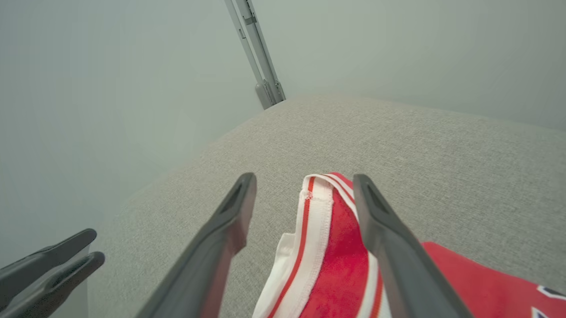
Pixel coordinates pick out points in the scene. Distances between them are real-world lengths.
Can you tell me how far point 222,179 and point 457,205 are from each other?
0.27m

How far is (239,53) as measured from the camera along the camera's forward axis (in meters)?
0.97

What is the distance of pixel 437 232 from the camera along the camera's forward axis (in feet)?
0.61

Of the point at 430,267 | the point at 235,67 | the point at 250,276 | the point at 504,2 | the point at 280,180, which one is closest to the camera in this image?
the point at 430,267

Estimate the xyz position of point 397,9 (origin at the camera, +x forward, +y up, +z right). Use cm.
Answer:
(54.8, 34.2, 26.1)

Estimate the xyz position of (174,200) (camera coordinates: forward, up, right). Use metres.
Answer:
(0.345, -0.057, -0.148)

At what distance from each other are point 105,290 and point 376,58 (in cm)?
72.8

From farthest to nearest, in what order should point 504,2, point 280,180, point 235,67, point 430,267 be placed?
point 235,67
point 504,2
point 280,180
point 430,267

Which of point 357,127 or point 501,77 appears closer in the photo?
point 357,127

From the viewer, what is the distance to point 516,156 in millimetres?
218

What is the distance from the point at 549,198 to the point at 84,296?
18.11 inches

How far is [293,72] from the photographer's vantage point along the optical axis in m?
0.98

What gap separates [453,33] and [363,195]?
0.58m

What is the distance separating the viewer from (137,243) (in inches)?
12.08

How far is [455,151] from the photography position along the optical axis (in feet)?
0.81

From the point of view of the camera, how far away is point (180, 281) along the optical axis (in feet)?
0.20

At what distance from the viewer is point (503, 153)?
22.7 cm

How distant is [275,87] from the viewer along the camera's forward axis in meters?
1.11

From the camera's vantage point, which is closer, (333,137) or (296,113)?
(333,137)

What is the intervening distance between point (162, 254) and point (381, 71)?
2.187 ft

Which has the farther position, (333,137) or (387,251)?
(333,137)

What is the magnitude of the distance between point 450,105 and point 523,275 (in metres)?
0.53

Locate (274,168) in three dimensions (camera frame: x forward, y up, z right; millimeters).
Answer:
(321, -13, -10)
